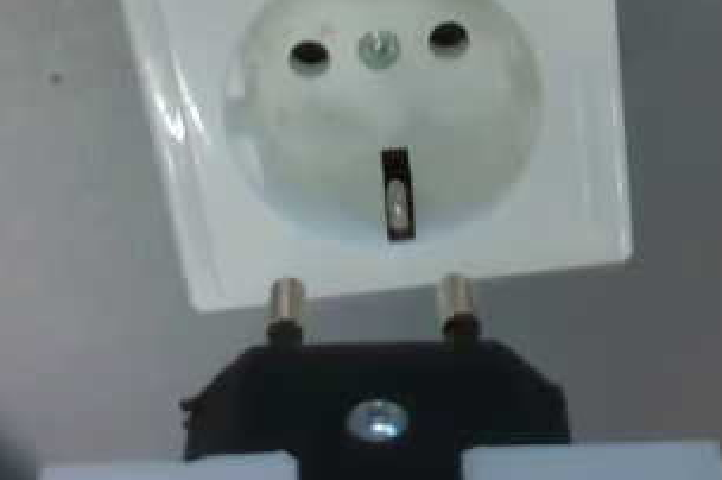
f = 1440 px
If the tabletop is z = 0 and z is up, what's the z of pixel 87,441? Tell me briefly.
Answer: Pixel 87,441 is 0 mm above the tabletop.
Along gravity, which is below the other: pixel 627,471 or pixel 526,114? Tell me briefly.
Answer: Of pixel 627,471 and pixel 526,114, pixel 526,114 is lower.
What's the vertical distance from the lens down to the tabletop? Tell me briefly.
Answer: The camera is 213 mm above the tabletop.
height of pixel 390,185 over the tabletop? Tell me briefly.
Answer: Pixel 390,185 is 43 mm above the tabletop.
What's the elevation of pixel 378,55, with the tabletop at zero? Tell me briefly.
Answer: Relative to the tabletop, the height of pixel 378,55 is 34 mm.
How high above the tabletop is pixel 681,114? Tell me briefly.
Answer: Pixel 681,114 is 0 mm above the tabletop.
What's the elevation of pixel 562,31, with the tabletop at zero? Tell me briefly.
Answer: Measured up from the tabletop, pixel 562,31 is at 50 mm.
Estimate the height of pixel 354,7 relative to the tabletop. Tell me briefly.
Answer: Relative to the tabletop, the height of pixel 354,7 is 37 mm.
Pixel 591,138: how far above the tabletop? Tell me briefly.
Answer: Relative to the tabletop, the height of pixel 591,138 is 50 mm.
